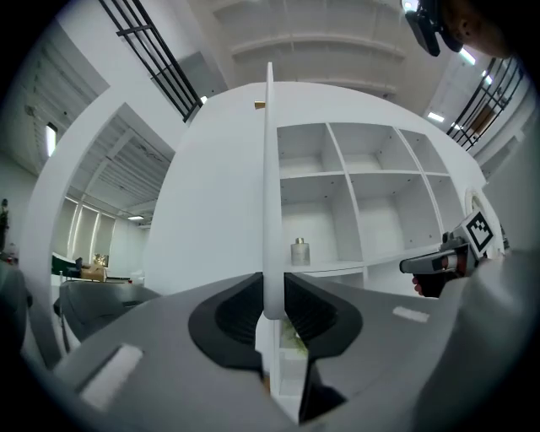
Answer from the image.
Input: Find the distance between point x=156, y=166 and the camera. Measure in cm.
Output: approx. 144.9cm
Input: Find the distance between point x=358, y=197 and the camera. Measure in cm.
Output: approx. 57.3cm
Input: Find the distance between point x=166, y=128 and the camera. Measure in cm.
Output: approx. 94.4cm
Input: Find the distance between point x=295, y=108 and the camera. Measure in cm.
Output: approx. 94.0cm
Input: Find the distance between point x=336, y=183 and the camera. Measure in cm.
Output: approx. 47.0cm
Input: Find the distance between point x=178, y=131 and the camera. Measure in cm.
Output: approx. 110.1cm
